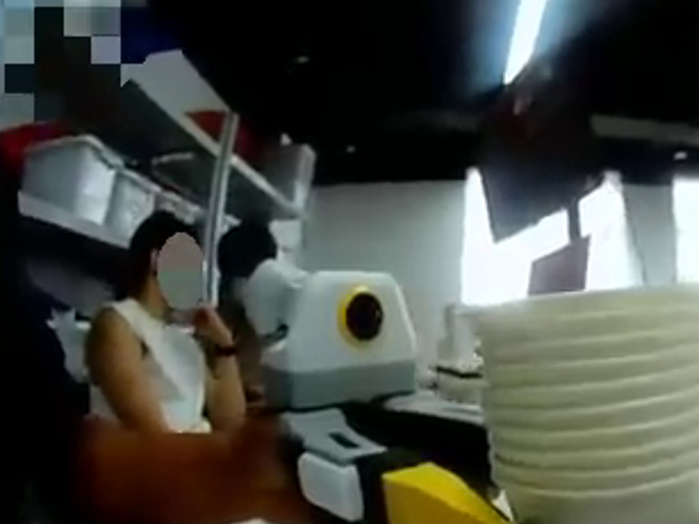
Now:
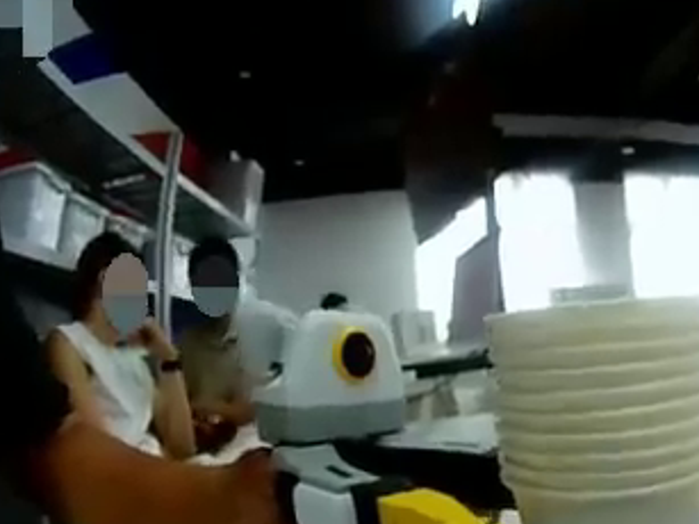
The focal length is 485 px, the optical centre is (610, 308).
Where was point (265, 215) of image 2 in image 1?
[314, 198]
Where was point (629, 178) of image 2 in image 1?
[678, 183]
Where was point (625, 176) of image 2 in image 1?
[674, 180]
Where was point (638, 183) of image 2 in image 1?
[687, 188]
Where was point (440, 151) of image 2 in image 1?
[529, 156]
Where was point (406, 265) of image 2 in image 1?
[456, 257]
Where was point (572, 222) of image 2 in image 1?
[621, 223]
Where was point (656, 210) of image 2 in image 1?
out of view
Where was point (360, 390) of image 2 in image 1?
moved
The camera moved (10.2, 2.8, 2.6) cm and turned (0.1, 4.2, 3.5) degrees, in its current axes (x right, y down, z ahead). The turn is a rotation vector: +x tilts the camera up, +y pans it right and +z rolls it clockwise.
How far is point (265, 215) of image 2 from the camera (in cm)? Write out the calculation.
Same point in image 1: (314, 198)
Lens distortion: too large to triangulate
Depth by eye ~ 416.3 cm
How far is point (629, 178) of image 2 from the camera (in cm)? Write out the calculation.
Same point in image 1: (678, 183)
Lens distortion: small
Corrected for the turn = (678, 183) rotated by (-0.1, -4.2, -3.5) degrees = (634, 182)
Parallax in x = 634 - 629 = 5 px, too small to triangulate
Depth by eye ~ 562.7 cm
